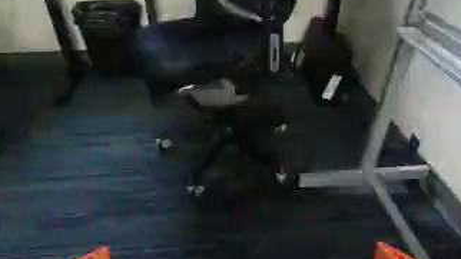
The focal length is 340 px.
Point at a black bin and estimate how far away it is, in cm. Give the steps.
Pixel: (108, 22)
Edges: (106, 0), (106, 73)
Span in pixels = 73 - 0 = 73 px
Actual span ≈ 42.2 cm
Distance from the camera = focal length · actual span / span in pixels = 340 · 42.2 / 73 = 196.5 cm
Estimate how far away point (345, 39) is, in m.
2.16
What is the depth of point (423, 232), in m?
1.26
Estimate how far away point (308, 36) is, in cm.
227.0
